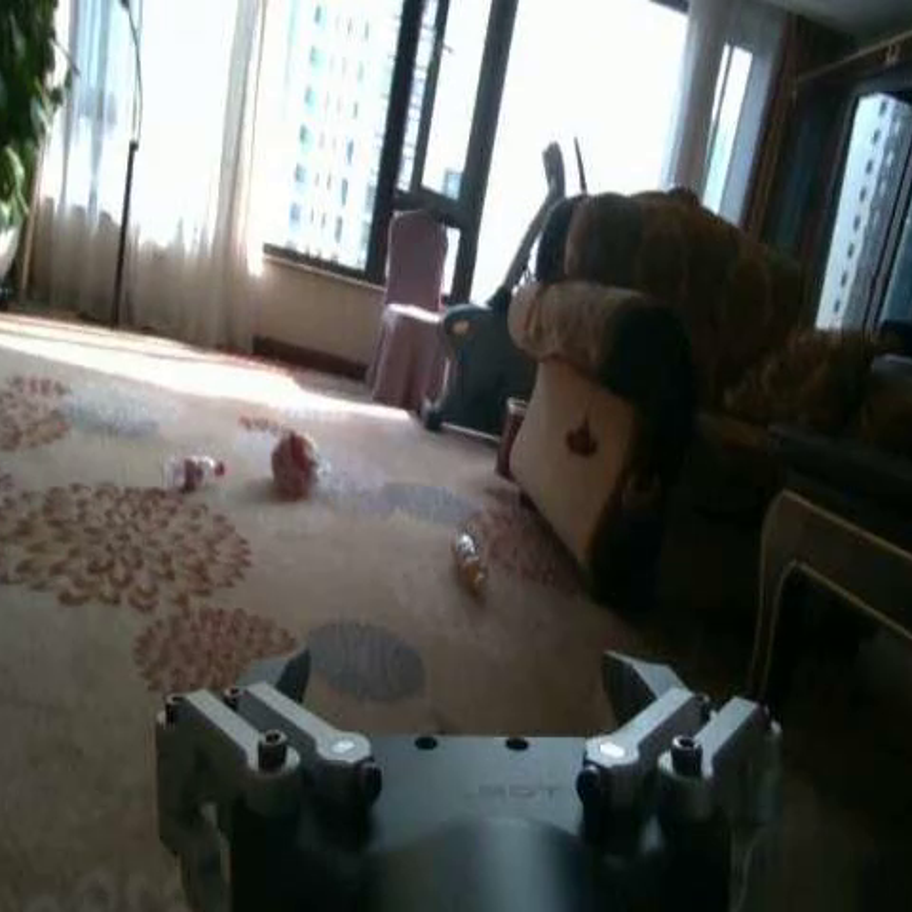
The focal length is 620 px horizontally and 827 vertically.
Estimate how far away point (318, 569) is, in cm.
149.7
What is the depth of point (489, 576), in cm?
173.4
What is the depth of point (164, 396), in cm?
251.3
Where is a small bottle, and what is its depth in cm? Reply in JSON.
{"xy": [187, 474], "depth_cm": 170.3}
